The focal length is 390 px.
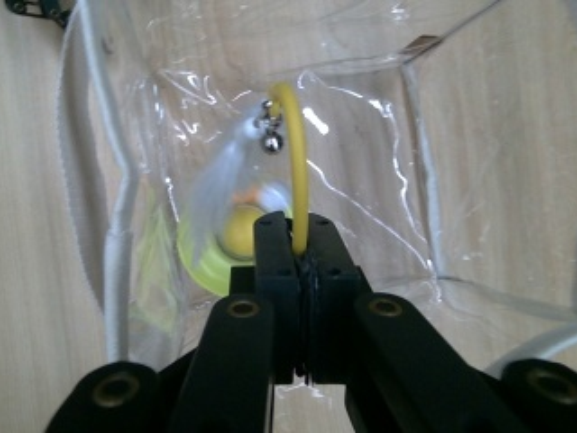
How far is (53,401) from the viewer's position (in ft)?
0.996

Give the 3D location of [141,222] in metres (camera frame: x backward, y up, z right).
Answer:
(-0.317, -0.005, -0.122)

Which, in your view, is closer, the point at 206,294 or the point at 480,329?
the point at 206,294

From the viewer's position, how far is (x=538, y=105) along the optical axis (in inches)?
15.23

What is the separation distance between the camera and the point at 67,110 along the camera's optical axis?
0.149m

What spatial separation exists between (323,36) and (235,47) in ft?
0.257

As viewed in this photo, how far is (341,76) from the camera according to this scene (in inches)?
13.77

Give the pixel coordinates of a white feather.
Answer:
(226,181)

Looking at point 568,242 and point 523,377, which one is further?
point 568,242

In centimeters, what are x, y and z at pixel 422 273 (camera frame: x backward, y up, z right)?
(-36.5, -5.1, 12.1)

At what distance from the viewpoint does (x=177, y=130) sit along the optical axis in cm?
32.5

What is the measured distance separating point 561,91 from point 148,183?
39.4 cm

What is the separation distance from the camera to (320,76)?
1.137 feet

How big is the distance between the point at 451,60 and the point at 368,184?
0.461ft

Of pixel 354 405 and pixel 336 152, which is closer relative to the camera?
pixel 354 405

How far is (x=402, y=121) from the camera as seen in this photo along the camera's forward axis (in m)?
0.361

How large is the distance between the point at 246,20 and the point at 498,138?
0.255m

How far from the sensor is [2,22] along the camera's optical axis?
299mm

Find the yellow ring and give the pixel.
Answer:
(296,163)
